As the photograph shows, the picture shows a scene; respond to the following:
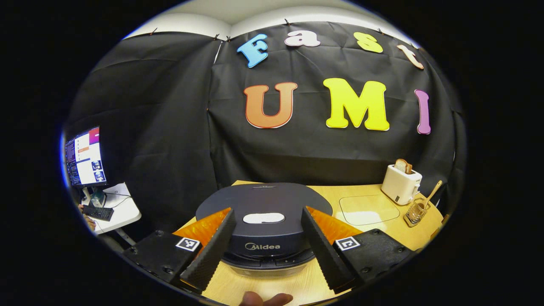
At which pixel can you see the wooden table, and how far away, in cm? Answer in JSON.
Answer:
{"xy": [365, 225], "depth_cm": 29.6}

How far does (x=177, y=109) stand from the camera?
25.66 inches

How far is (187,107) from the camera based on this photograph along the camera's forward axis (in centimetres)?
69.1

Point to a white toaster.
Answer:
(400, 183)

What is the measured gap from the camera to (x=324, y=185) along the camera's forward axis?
0.700m

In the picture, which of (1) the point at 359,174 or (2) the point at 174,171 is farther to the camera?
(2) the point at 174,171

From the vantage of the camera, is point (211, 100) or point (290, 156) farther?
point (211, 100)

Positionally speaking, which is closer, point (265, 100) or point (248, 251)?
point (248, 251)

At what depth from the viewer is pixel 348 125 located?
22.03 inches

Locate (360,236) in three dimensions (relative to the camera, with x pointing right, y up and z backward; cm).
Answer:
(6.4, -6.6, -6.3)

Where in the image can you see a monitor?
(83,156)

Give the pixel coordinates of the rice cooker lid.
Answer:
(263, 204)

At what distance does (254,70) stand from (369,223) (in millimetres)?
1025

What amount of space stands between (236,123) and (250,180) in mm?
404

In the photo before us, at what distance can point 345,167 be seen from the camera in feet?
2.025

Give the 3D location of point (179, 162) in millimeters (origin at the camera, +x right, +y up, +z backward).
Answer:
(-581, -53, -712)

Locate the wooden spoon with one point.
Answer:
[431, 195]

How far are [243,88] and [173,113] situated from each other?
47.8 cm

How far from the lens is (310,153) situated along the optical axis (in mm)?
653

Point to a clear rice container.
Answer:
(416,212)

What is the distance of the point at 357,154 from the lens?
0.572 m

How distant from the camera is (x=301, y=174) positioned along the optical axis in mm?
709

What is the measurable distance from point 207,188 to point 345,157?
0.896 metres
